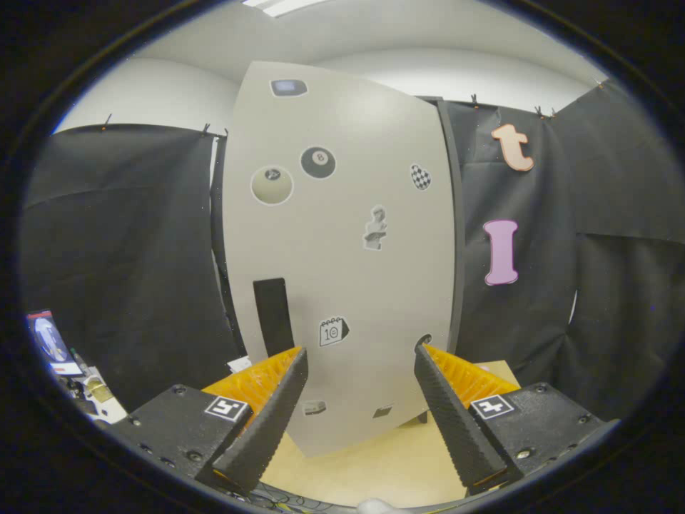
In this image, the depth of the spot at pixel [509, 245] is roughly 75.9 cm.
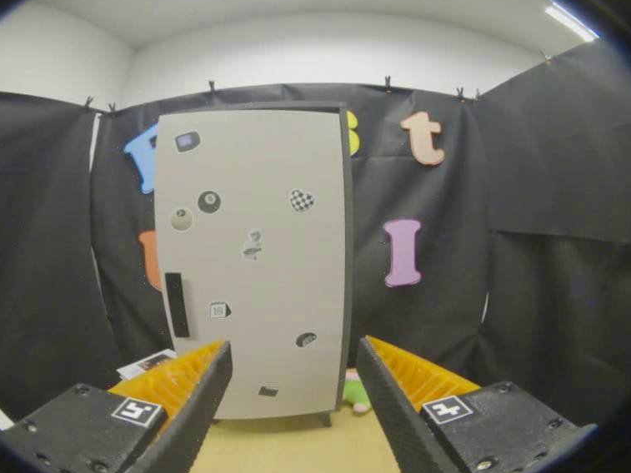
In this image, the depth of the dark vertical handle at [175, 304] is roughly 40.2 cm.
